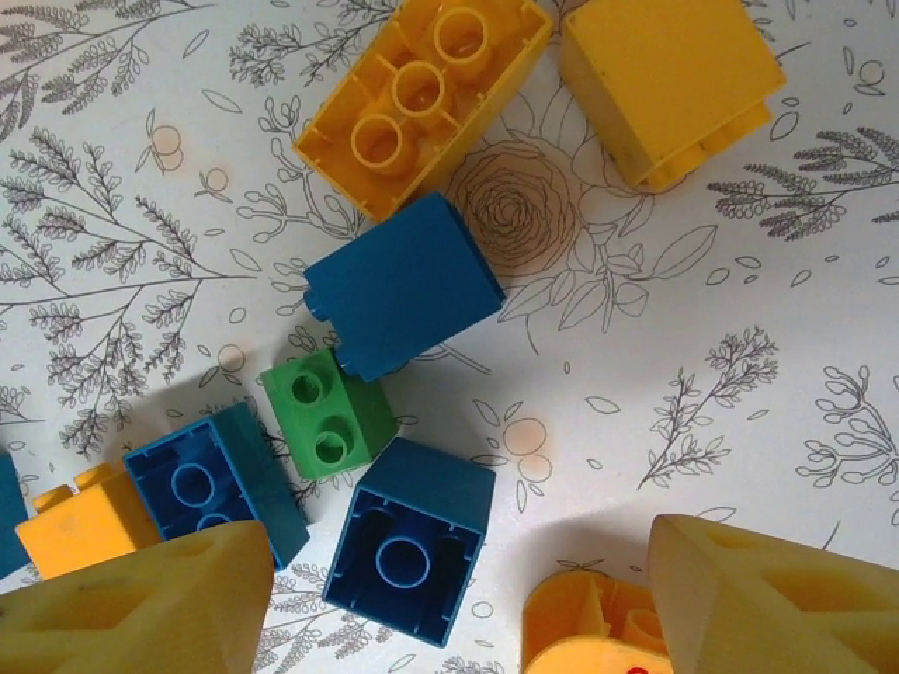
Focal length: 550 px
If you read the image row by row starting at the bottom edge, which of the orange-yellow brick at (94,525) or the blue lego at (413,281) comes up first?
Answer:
the orange-yellow brick
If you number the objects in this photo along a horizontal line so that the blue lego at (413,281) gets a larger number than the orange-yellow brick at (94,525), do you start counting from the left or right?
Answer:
left
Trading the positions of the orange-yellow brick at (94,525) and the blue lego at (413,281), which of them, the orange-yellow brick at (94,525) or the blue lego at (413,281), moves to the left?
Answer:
the blue lego
